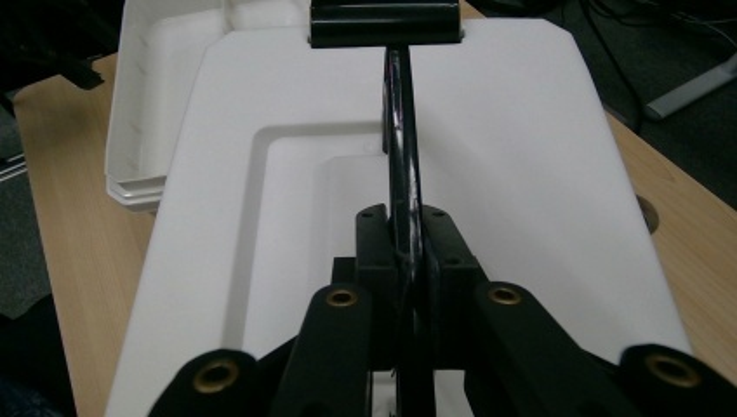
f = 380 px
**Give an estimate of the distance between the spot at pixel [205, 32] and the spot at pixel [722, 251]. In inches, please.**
Approx. 23.5 inches.

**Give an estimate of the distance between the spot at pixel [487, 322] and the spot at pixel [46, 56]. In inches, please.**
Approx. 18.1 inches.

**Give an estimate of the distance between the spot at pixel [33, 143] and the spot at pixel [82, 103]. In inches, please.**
Approx. 2.8 inches.

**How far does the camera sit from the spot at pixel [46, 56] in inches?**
Approx. 13.8 inches.

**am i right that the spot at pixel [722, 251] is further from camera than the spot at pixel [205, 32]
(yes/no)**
No.

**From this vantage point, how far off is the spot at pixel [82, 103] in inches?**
Approx. 18.8 inches.

